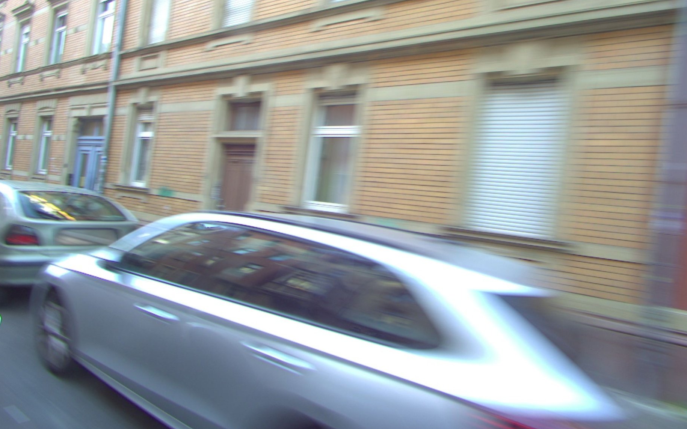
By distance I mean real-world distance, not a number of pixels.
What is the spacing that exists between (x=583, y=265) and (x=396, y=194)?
103 inches

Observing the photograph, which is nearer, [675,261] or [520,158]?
[675,261]

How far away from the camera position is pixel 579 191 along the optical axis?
14.7 ft

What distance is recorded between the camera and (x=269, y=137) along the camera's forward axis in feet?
23.8

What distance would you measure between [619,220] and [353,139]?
13.7ft

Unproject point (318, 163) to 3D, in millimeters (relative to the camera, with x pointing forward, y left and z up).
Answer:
(7291, 487, 951)

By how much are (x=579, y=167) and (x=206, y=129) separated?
7148 mm

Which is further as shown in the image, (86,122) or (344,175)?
(86,122)

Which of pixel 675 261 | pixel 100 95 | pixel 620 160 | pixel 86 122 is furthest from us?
pixel 86 122

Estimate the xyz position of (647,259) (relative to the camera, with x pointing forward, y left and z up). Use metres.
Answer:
(4.08, -3.40, -0.48)

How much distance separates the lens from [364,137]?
6.10 meters

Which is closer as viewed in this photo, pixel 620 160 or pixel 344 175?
pixel 620 160

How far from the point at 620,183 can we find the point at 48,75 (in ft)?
53.9

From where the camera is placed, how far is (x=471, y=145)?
5211 millimetres

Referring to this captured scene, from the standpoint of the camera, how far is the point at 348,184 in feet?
22.6

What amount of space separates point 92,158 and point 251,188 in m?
6.83

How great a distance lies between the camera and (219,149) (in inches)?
321

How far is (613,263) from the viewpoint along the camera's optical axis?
4234 mm

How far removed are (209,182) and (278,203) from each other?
207cm

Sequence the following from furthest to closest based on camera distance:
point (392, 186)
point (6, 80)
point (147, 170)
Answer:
point (6, 80) → point (147, 170) → point (392, 186)

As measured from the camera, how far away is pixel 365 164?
607cm

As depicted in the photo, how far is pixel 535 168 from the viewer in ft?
16.1

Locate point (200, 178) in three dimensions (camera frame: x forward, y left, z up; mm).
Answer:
(8250, 3172, 756)
